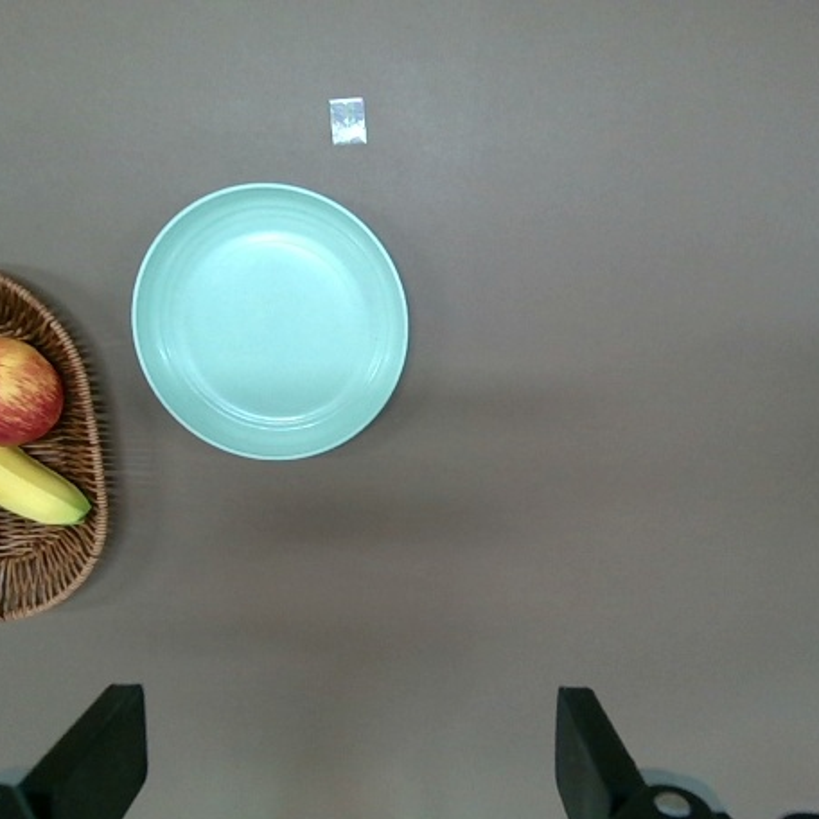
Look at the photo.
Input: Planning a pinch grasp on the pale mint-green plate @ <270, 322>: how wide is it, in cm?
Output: 19.9cm
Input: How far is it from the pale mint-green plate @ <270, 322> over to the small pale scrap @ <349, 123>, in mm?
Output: 152mm
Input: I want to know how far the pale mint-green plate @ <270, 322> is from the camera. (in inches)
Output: 20.5in
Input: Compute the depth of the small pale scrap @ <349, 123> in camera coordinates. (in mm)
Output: 487mm
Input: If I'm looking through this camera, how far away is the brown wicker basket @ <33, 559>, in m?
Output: 0.561m
